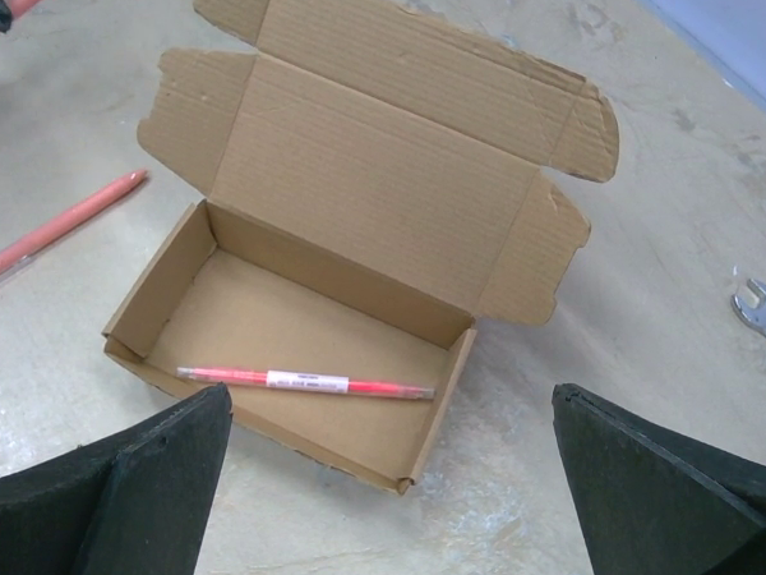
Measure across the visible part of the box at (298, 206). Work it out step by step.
Real span ≈ 24.4 cm
Edge pixels: (139, 142), (552, 310)
Span in the image = √((552 - 139)² + (310 - 142)²) = 446 px
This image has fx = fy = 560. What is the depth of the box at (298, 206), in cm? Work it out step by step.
Depth = focal length × real span / span in the image = 560 × 24.4 / 446 = 30.6 cm
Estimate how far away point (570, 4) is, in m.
0.50
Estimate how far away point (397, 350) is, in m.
0.35
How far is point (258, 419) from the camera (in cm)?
31.8
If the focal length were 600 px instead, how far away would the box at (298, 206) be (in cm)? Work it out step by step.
Depth = focal length × real span / span in the image = 600 × 24.4 / 446 = 32.8 cm
